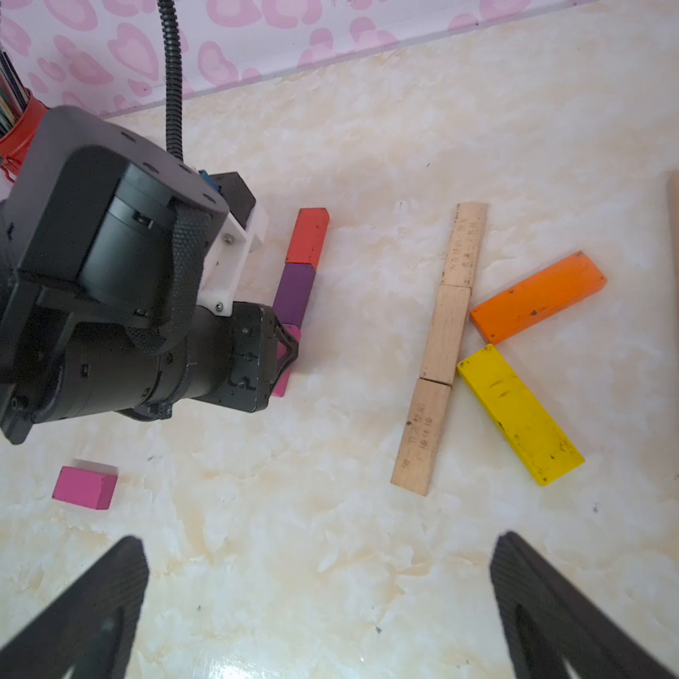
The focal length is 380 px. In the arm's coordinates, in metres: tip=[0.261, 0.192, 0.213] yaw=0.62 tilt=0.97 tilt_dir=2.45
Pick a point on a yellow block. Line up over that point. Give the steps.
Yellow block: at (528, 428)
Where the gripper would land: (413, 549)
Error right in the picture ≈ 0.085 m
Error up in the picture ≈ 0.069 m
Picture right, in the arm's axes = (cos(yaw), sin(yaw)) = (cos(0.62), sin(0.62)) = (0.814, 0.581)
Picture up, in the arm's axes = (-sin(yaw), cos(yaw)) = (-0.581, 0.814)
Move = error right * picture right + error up * picture up = 0.085 * (0.814, 0.581) + 0.069 * (-0.581, 0.814) = (0.029, 0.106) m
Goal = tip + move = (0.261, 0.192) + (0.029, 0.106) = (0.290, 0.298) m
Length of the move = sqrt(0.029^2 + 0.106^2) = 0.110 m
Lined up to begin with (within 0.02 m)? 0.110 >= 0.02, so no
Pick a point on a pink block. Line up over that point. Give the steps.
Pink block: at (84, 486)
Where the gripper would land: (413, 549)
Error right in the picture ≈ -0.297 m
Error up in the picture ≈ 0.047 m
Picture right, in the arm's axes = (cos(yaw), sin(yaw)) = (cos(0.62), sin(0.62)) = (0.814, 0.581)
Picture up, in the arm's axes = (-sin(yaw), cos(yaw)) = (-0.581, 0.814)
Move = error right * picture right + error up * picture up = -0.297 * (0.814, 0.581) + 0.047 * (-0.581, 0.814) = (-0.269, -0.134) m
Goal = tip + move = (0.261, 0.192) + (-0.269, -0.134) = (-0.008, 0.058) m
Length of the move = sqrt((-0.269)^2 + (-0.134)^2) = 0.301 m
Lined up to begin with (within 0.02 m)? 0.301 >= 0.02, so no
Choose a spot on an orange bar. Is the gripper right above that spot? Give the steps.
Orange bar: at (574, 279)
Where the gripper would land: (413, 549)
Error right in the picture ≈ 0.135 m
Error up in the picture ≈ 0.165 m
Picture right, in the arm's axes = (cos(yaw), sin(yaw)) = (cos(0.62), sin(0.62)) = (0.814, 0.581)
Picture up, in the arm's axes = (-sin(yaw), cos(yaw)) = (-0.581, 0.814)
Move = error right * picture right + error up * picture up = 0.135 * (0.814, 0.581) + 0.165 * (-0.581, 0.814) = (0.014, 0.213) m
Goal = tip + move = (0.261, 0.192) + (0.014, 0.213) = (0.275, 0.405) m
Length of the move = sqrt(0.014^2 + 0.213^2) = 0.213 m
Lined up (within 0.02 m)? 0.213 >= 0.02, so no
